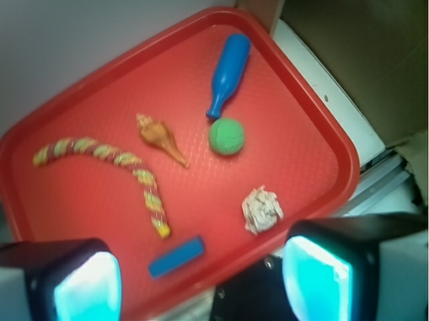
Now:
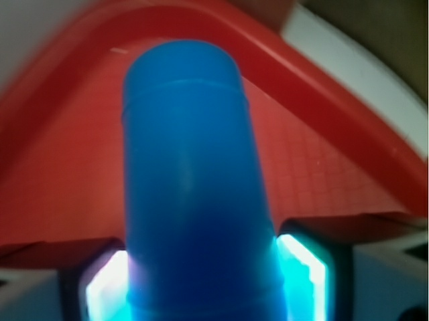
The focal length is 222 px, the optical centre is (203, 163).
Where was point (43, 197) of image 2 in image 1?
[169, 63]
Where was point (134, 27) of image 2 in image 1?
[219, 17]
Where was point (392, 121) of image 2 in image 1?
[310, 78]
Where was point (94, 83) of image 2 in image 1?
[199, 32]
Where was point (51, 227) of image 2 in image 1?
[168, 73]
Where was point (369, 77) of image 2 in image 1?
[306, 59]
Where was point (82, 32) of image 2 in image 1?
[202, 13]
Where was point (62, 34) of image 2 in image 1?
[195, 12]
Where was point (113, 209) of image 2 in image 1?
[191, 74]
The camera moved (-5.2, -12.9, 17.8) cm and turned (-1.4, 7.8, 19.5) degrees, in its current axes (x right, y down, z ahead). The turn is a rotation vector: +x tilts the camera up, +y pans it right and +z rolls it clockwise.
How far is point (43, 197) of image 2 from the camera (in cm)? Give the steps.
Match in image 1: (169, 63)
Lens distortion: too large to triangulate
Depth by eye ≈ 10.2 cm
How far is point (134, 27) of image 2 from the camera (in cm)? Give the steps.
Match in image 1: (219, 17)
Lens distortion: too large to triangulate
Depth by eye ≈ 10.4 cm
